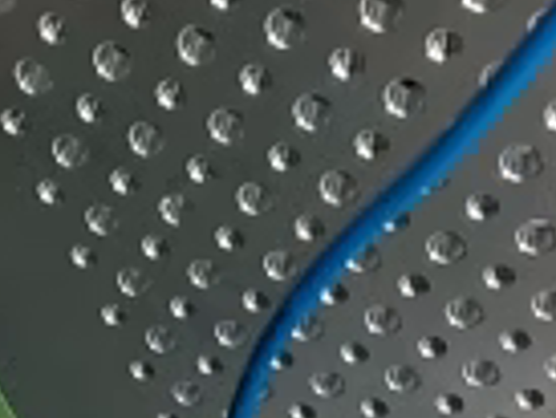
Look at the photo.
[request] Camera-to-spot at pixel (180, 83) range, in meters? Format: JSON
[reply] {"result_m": 0.268}
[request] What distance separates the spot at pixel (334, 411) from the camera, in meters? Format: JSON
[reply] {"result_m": 0.323}
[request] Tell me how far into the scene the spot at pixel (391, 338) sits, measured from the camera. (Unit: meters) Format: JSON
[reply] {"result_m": 0.303}
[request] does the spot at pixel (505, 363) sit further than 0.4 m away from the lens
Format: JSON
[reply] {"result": false}
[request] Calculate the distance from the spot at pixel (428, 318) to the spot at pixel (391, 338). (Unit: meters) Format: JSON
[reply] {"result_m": 0.012}
